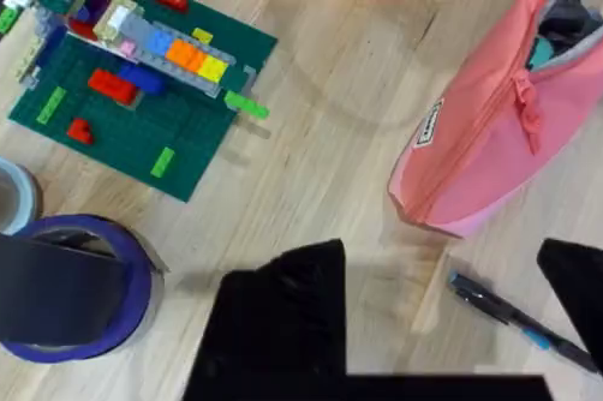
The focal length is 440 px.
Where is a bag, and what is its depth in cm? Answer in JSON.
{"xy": [505, 120], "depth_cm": 28.6}
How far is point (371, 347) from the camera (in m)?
0.335
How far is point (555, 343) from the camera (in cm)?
33.4
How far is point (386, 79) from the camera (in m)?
0.377
